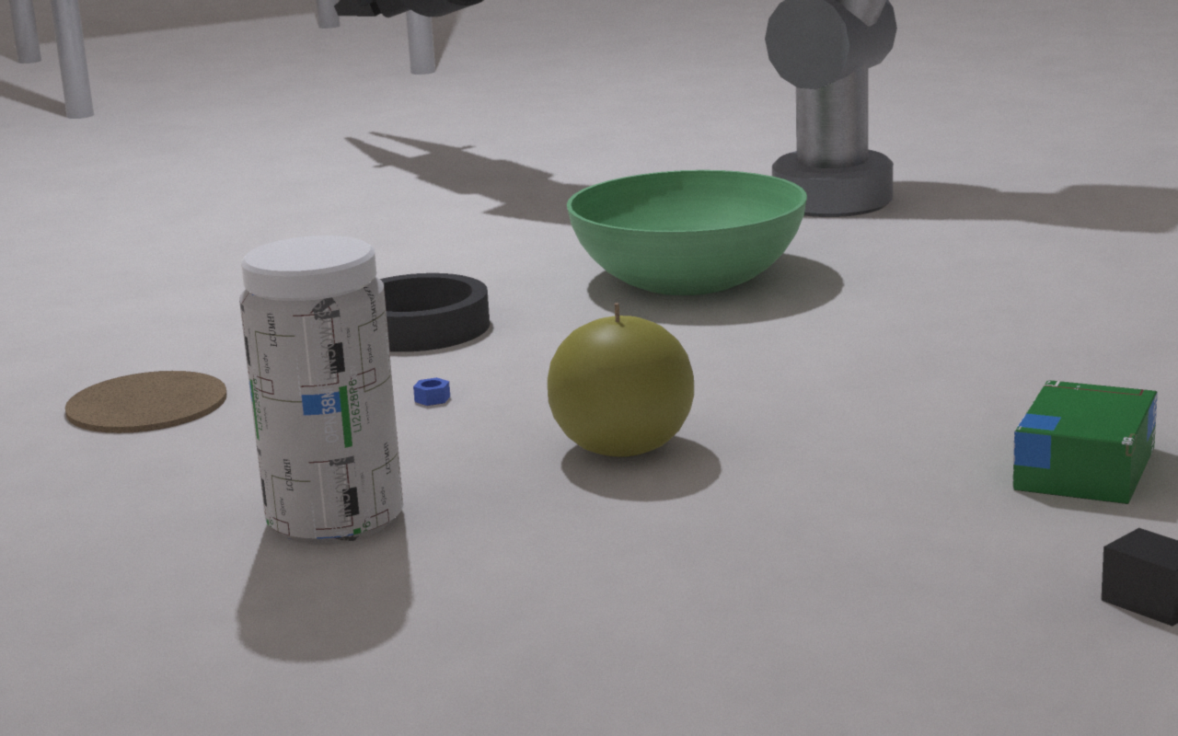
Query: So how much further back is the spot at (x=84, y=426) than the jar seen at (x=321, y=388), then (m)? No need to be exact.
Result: 0.20 m.
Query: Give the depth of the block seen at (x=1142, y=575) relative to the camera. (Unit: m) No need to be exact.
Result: 0.84 m.
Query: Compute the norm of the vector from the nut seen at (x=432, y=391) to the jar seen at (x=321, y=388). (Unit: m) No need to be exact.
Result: 0.21 m.
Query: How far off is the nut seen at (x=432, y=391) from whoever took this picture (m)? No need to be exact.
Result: 1.14 m.
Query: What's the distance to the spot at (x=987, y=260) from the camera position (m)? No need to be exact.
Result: 1.36 m.
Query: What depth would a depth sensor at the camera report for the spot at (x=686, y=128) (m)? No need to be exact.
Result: 1.81 m.
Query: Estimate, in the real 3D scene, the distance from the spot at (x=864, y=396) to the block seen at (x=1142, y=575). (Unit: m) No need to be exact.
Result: 0.30 m.
